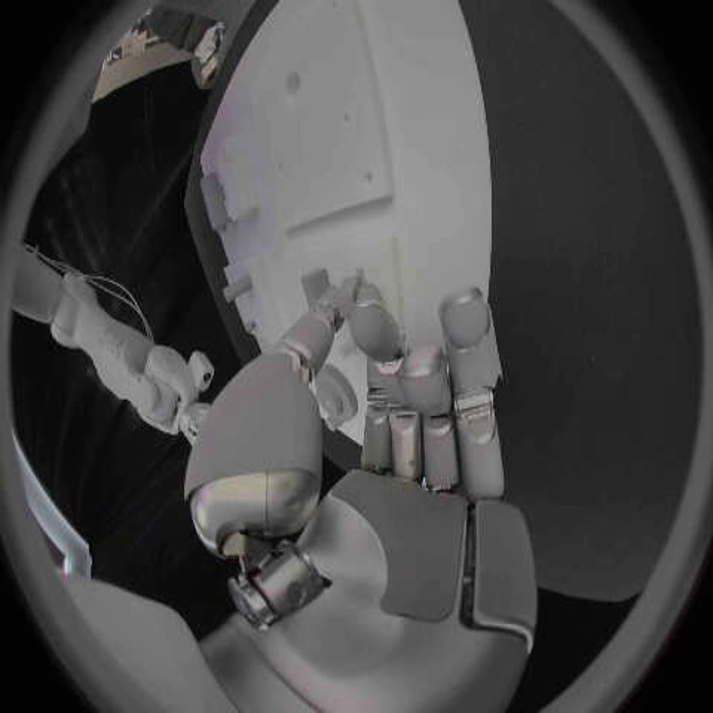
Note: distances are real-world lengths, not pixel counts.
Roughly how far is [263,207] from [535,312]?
0.233 metres

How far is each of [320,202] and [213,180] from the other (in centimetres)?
19.5

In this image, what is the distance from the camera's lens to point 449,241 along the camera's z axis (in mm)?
92

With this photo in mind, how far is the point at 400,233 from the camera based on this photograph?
0.348 ft

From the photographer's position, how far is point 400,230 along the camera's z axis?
0.345 feet

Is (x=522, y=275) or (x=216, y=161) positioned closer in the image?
(x=522, y=275)

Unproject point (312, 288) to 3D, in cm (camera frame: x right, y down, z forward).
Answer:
(-3.4, -3.9, 13.8)

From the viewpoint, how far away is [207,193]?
180 millimetres

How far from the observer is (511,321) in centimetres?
9.0

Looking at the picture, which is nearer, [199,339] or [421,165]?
[421,165]

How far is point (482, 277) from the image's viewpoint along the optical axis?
0.292 feet

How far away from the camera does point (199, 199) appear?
0.302 metres

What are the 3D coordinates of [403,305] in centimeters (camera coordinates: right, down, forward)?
(2.8, -2.7, 12.7)

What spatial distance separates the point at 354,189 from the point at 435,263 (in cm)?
5.8

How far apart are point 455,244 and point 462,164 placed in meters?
0.033

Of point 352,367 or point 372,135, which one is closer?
point 372,135

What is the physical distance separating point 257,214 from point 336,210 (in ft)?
0.413

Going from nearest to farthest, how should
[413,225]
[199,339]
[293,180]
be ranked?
[413,225] < [293,180] < [199,339]

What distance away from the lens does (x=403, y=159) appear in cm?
8.4

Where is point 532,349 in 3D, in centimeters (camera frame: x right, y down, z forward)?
(9.5, -0.3, 8.7)

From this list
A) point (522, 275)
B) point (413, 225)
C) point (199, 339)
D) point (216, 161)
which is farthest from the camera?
point (199, 339)

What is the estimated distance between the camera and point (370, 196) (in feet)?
0.320

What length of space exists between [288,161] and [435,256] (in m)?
0.122
